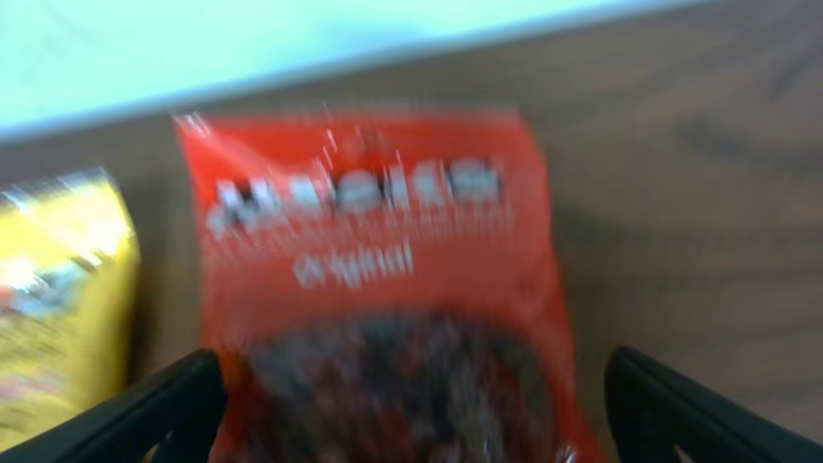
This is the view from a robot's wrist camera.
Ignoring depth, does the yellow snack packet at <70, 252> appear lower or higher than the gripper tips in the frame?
higher
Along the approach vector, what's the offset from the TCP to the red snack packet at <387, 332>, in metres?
about 0.011 m
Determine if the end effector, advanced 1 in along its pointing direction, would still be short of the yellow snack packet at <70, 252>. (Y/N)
Y
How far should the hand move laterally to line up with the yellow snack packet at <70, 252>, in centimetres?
10.2 cm to the left
